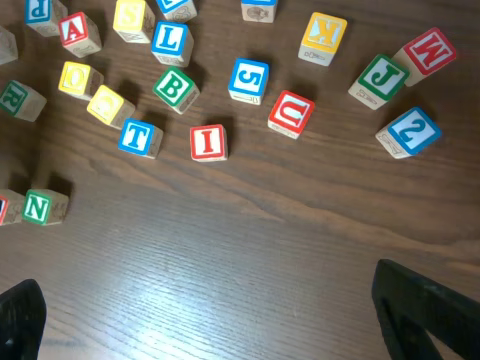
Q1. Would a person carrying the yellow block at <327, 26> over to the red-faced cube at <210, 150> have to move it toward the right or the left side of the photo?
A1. left

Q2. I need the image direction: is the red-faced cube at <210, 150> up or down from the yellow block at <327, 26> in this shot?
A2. down

